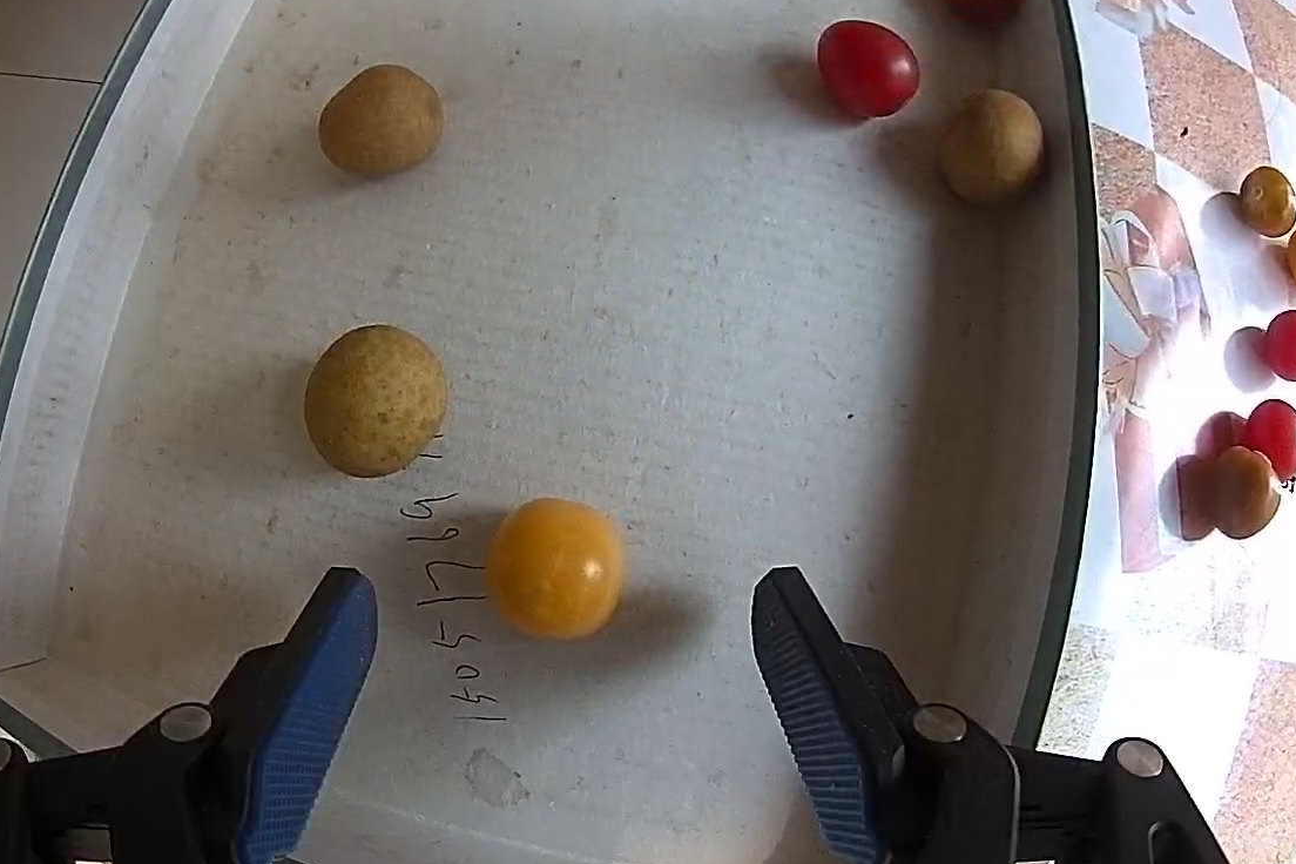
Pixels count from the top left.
A scanner reads this picture one horizontal line at a time, beginning with the top line. Which of the yellow-orange tomato near column 553, row 562 or the tan fruit near column 990, row 154 does it reach first?
Answer: The tan fruit.
In the camera image, which way should you move to go from the yellow-orange tomato near column 553, row 562 toward the red tomato near column 865, row 63, right or left?
Answer: Right.
If a text caption were centered exactly between the yellow-orange tomato near column 553, row 562 and the red tomato near column 865, row 63, on which side of the caption would the red tomato near column 865, row 63 be: left or right?
Answer: Right.
